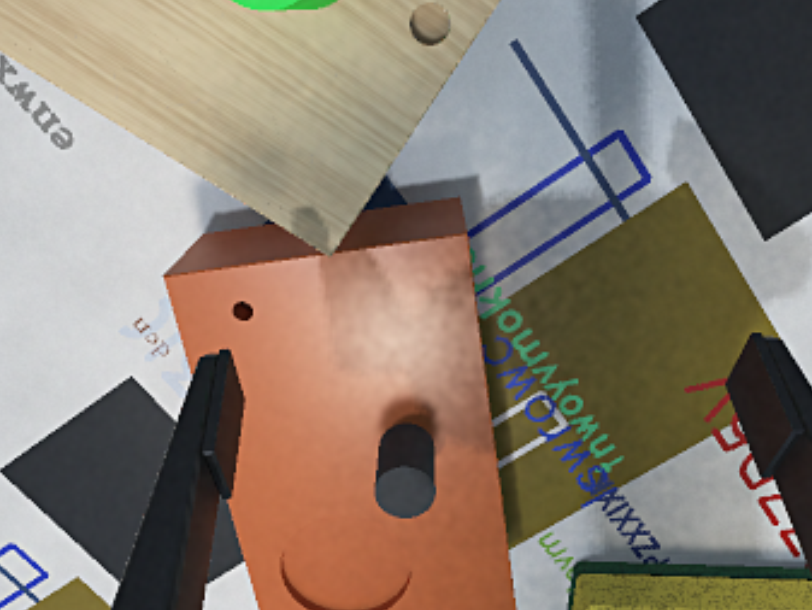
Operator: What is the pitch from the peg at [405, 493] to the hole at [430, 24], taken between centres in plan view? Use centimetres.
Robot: 12 centimetres
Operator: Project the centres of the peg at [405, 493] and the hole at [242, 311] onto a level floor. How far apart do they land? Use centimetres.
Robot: 6 centimetres
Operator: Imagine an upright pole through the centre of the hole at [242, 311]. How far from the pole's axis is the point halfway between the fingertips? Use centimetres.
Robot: 7 centimetres
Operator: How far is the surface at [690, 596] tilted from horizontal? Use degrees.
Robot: 89°
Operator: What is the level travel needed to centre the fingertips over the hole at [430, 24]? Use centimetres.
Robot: 6 centimetres
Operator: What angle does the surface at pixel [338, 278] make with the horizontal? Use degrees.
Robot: 0°
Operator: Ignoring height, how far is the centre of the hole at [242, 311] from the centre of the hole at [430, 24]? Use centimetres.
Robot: 9 centimetres
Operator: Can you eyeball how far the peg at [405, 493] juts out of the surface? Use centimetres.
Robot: 2 centimetres
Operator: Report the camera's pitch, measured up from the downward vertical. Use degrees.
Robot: 22°
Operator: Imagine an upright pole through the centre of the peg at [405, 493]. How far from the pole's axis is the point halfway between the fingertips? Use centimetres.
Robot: 7 centimetres
